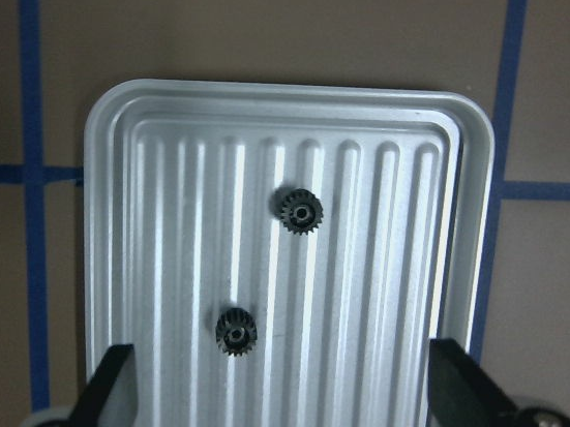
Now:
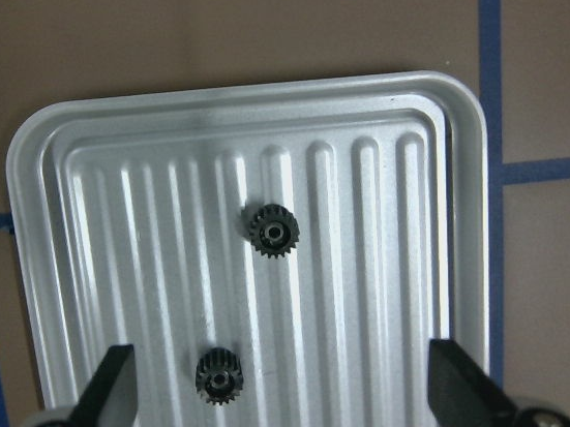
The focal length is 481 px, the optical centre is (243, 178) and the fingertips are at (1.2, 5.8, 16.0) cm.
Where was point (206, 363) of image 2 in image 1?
[227, 318]
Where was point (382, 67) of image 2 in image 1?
[412, 84]
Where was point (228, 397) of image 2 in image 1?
[242, 350]
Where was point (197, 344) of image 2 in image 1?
[220, 303]
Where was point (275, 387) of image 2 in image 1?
[282, 348]
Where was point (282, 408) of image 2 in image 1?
[285, 368]
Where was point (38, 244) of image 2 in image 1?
[100, 197]
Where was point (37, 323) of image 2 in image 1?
[90, 265]
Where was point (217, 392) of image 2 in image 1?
[233, 345]
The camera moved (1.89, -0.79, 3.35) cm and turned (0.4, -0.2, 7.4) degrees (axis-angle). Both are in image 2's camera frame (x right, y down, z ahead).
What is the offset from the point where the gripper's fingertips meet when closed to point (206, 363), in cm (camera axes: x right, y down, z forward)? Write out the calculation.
Match in image 1: (227, 318)
Lens distortion: small
Corrected for the turn = (227, 318) rotated by (-0.4, 0.2, -7.4) degrees = (247, 322)
Disparity in x = 247 - 206 = 41 px
Pixels from centre = 247 - 243 = 4 px
Depth = (focal length * move right - pixels from centre * move ahead) / disparity = (481 * 1.89 - 4 * 3.35) / 41 = (909.09 - 13.4) / 41 = 895.69 / 41 = 21.8 cm
Right of the camera = (x - centre x) * depth / focal length = (206 - 243) * 21.8 / 481 = -1.7 cm
Down from the camera = (y - centre y) * depth / focal length = (363 - 178) * 21.8 / 481 = 8.4 cm
From the fingertips = (right, down, depth) - fingertips = (-1.7, 8.4, 21.8) - (1.2, 5.8, 16.0) = (-2.9, 2.6, 5.8) cm
Between the fingers? no
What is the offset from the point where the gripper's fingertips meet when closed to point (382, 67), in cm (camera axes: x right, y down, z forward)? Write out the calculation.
Match in image 1: (412, 84)
Lens distortion: small
Corrected for the turn = (412, 84) rotated by (-0.4, 0.2, -7.4) degrees = (400, 66)
Disparity in x = 400 - 382 = 18 px
Pixels from centre = 400 - 243 = 157 px
Depth = (focal length * move right - pixels from centre * move ahead) / disparity = (481 * 1.89 - 157 * 3.35) / 18 = (909.09 - 525.95) / 18 = 383.14 / 18 = 21.3 cm
Right of the camera = (x - centre x) * depth / focal length = (382 - 243) * 21.3 / 481 = 6.2 cm
Down from the camera = (y - centre y) * depth / focal length = (67 - 178) * 21.3 / 481 = -4.9 cm
From the fingertips = (right, down, depth) - fingertips = (6.2, -4.9, 21.3) - (1.2, 5.8, 16.0) = (5.0, -10.7, 5.3) cm
Between the fingers? no
